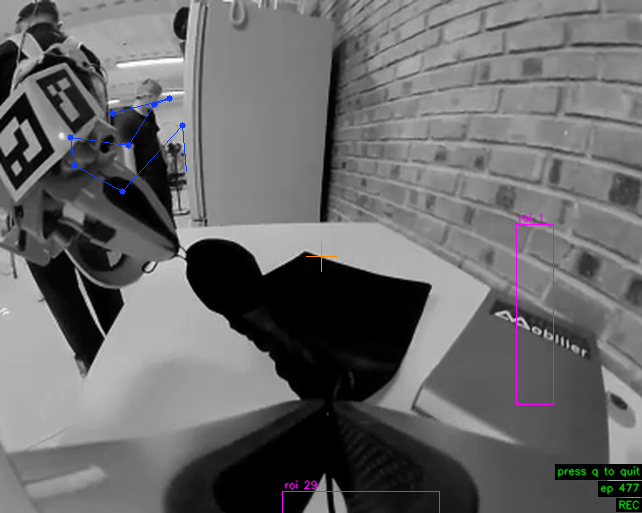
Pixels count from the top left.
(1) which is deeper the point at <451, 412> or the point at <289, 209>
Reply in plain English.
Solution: The point at <289, 209>, it's more distant.
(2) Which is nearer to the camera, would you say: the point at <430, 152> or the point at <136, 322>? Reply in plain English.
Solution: Pretty sure it's the point at <136, 322>.
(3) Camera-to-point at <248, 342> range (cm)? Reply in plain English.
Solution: Looks like 26cm.
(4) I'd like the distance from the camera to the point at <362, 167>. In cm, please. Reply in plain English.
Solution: Approximately 87cm.
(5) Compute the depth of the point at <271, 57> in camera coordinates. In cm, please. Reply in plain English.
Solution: The depth is 80cm.
